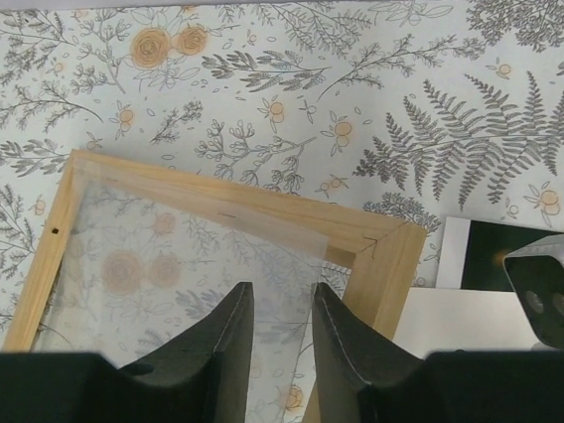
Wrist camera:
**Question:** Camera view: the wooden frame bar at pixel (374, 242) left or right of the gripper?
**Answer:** Right, as far as I can tell.

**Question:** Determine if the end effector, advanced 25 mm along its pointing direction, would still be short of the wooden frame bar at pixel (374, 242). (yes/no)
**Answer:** No.

